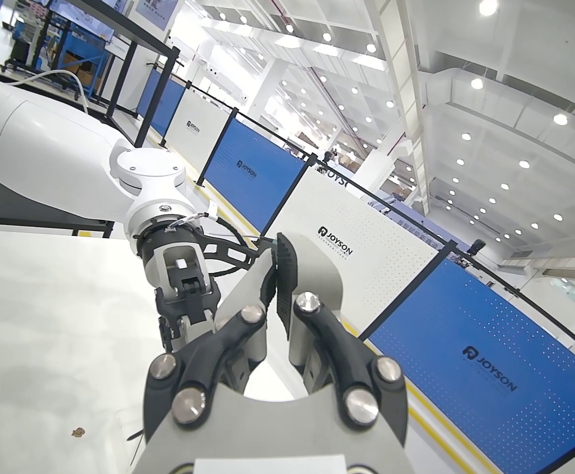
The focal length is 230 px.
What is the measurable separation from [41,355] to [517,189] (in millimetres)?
5020

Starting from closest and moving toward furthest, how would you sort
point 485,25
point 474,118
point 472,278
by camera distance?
point 472,278, point 485,25, point 474,118

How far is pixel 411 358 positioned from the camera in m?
1.402

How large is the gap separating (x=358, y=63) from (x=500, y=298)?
9.461 feet

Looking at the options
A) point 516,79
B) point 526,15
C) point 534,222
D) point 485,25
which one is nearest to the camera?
point 526,15

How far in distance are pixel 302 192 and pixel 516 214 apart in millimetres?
4654

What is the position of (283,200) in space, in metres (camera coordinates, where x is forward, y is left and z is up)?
(1.538, 0.030, 0.251)

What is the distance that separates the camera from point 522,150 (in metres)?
2.720

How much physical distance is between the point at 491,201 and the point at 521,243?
143.0cm

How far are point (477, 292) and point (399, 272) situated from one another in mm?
407

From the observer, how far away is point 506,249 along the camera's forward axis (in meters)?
4.644

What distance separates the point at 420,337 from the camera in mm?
1362

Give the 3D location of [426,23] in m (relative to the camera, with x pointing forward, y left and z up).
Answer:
(2.132, -1.413, 2.170)

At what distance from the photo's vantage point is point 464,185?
423.1cm

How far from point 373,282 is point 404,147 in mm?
2975

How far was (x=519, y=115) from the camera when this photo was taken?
93.42 inches

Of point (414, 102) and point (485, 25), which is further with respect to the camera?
point (414, 102)

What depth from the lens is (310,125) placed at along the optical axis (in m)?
4.676

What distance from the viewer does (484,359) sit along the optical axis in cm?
123.8

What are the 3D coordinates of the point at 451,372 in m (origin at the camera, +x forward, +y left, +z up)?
(1.317, -0.922, -0.765)

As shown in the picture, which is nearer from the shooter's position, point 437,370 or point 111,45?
point 437,370

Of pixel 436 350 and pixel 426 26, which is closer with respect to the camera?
pixel 436 350

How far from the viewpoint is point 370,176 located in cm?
344.2
